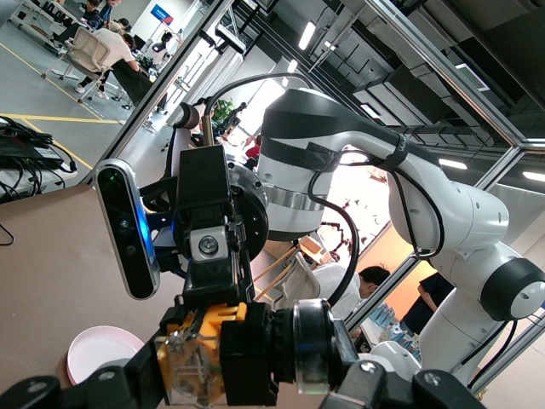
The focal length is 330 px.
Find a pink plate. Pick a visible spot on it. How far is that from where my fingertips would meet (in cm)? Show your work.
Where the fingertips would meet: pixel (254, 333), depth ~ 16.4 cm
Pink plate: pixel (99, 345), depth ~ 69.6 cm
Ahead = object depth - fingertip depth = 69.6 - 16.4 = 53.2 cm
Right of the fingertips ~ -36.4 cm
Down from the fingertips ~ 23.0 cm
Total distance = sqrt(ahead**2 + right**2 + down**2) = sqrt(53.2**2 + (-36.4)**2 + 23.0**2) = 68.4 cm
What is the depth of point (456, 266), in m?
0.500
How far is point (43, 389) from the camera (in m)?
0.099
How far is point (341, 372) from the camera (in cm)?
11.5
